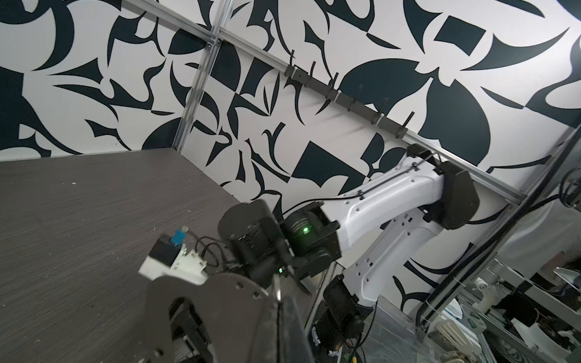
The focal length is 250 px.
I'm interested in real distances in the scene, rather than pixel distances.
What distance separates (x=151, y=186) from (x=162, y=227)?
16.1 cm

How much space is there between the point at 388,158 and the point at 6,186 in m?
0.901

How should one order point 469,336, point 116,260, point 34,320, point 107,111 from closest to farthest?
point 34,320 → point 116,260 → point 107,111 → point 469,336

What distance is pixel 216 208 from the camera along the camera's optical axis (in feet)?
2.473

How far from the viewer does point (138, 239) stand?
51.4 cm

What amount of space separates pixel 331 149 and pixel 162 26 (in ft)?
2.000

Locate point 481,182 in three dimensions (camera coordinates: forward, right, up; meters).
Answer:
(0.661, 0.488, -0.001)

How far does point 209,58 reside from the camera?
867mm

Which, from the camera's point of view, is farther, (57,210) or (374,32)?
(374,32)

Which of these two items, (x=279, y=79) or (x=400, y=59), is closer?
(x=400, y=59)

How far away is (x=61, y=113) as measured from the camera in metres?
0.573

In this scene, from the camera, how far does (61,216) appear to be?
465 mm

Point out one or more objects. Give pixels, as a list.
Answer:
- plate [221, 318]

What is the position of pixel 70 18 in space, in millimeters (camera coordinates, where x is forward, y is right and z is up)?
(496, -483, 332)

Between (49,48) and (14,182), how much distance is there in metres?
0.276

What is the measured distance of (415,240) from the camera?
0.436m

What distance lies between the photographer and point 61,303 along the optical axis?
1.165ft

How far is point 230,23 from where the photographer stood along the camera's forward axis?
84.0 centimetres
